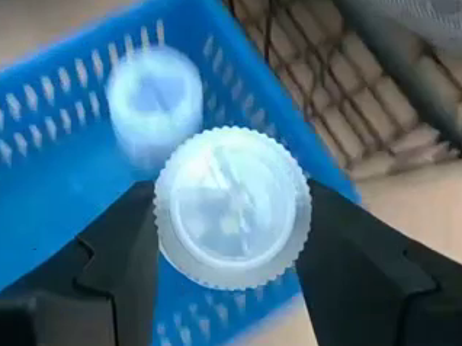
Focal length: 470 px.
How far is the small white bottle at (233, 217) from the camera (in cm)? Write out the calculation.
Actual span ≈ 3.2 cm
Edge pixels: (233, 127), (233, 290)
Span in pixels = 290 - 127 = 163 px
Distance = focal length · actual span / span in pixels = 470 · 3.2 / 163 = 9.2 cm
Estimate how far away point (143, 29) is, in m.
0.178
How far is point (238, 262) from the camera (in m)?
0.090
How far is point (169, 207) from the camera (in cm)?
9.2
